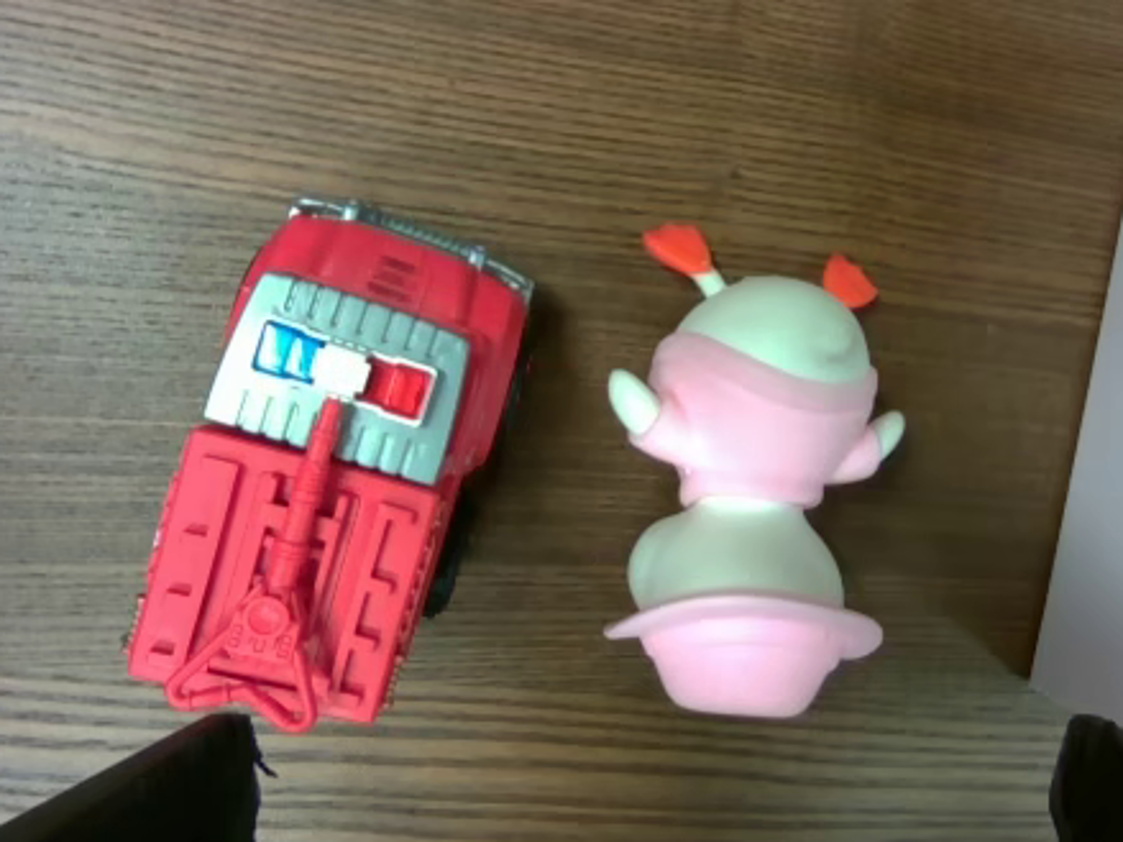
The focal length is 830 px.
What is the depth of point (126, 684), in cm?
20.6
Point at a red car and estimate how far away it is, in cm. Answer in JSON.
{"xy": [305, 561], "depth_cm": 14.4}
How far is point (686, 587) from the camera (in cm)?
18.6
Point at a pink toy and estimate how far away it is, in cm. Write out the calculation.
Pixel: (748, 410)
Edge pixels: (724, 713), (769, 278)
Size in the image = sqrt((769 - 724)^2 + (713 - 278)^2) = 437 px
Actual size ≈ 10.0 cm
Distance from the camera = focal length * actual size / size in the image = 830 * 10.0 / 437 = 19.0 cm
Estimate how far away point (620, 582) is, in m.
0.229
